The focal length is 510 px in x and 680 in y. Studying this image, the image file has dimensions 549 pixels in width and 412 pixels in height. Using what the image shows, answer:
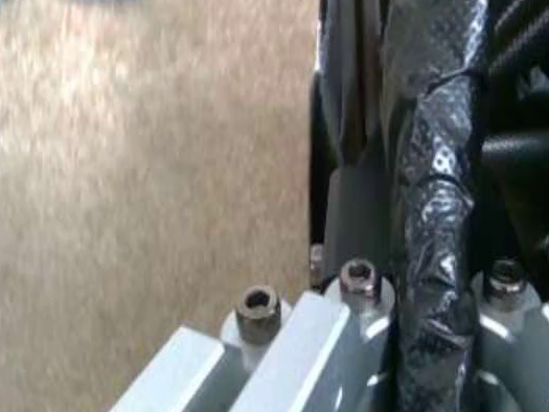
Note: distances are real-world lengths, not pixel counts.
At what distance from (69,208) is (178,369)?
10.65 inches

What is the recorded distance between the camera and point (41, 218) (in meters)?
0.333

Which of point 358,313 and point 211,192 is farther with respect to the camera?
point 211,192

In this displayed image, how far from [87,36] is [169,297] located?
15.0 cm

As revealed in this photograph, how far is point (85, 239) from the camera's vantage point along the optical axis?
33.2cm

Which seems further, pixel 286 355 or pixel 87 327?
pixel 87 327

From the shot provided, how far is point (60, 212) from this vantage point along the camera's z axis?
1.098ft

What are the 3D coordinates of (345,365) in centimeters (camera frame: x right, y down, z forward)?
(1.3, 2.1, 9.0)

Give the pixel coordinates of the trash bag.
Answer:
(449, 79)

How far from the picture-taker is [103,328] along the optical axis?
1.050ft

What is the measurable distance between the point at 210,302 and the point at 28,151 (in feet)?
0.440

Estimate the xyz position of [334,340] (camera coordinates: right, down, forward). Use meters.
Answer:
(0.010, 0.017, 0.086)

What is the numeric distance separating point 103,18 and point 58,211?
0.108m

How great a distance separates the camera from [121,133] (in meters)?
0.353

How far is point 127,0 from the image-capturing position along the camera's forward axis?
377 millimetres

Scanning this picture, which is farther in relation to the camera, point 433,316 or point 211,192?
point 211,192

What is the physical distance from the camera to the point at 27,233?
0.330 meters

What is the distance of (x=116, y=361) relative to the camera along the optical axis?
0.316m
